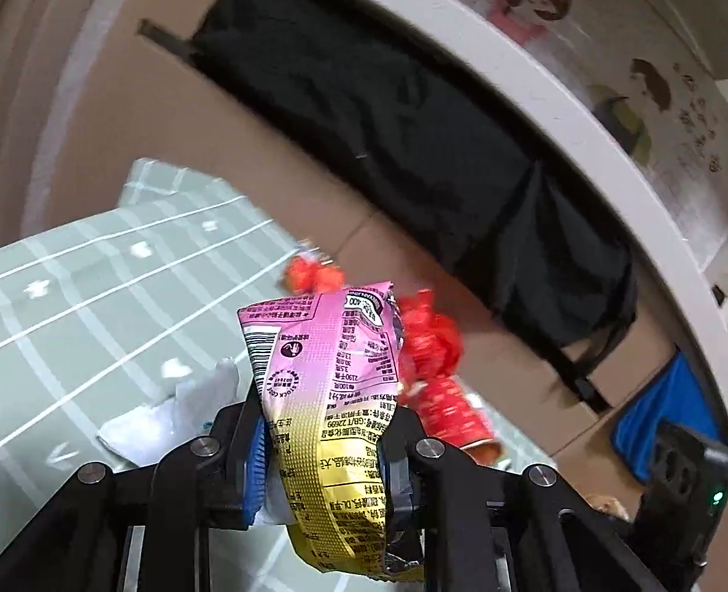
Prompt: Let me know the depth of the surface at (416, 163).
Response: ~0.373 m

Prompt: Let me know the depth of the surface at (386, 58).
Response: ~0.343 m

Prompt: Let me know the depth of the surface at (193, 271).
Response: ~0.290 m

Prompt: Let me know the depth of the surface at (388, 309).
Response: ~0.124 m

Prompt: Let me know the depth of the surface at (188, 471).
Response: ~0.068 m

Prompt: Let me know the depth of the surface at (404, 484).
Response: ~0.076 m

